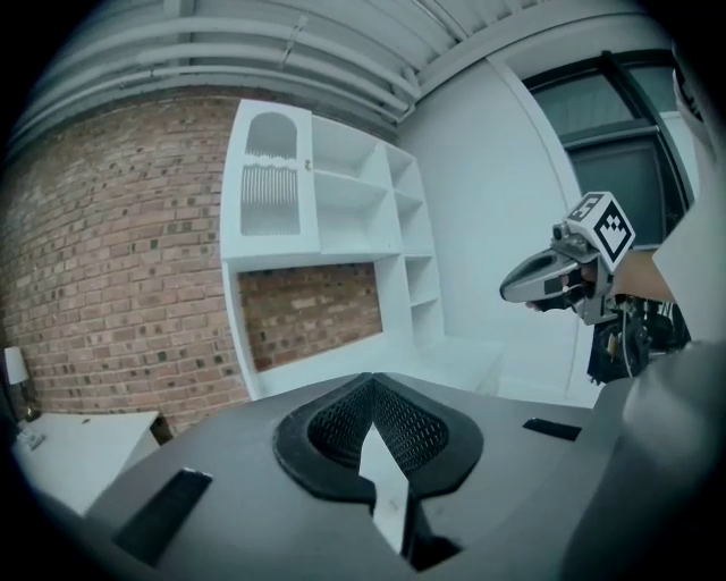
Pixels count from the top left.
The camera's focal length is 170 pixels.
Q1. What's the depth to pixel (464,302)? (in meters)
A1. 1.103m

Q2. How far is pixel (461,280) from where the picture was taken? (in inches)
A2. 43.6in

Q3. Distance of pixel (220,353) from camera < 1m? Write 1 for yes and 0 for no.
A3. 1

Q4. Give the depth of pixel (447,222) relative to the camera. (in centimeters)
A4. 112.5cm

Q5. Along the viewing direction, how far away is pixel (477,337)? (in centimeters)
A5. 104.8cm

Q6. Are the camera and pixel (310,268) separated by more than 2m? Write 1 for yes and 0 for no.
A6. 0

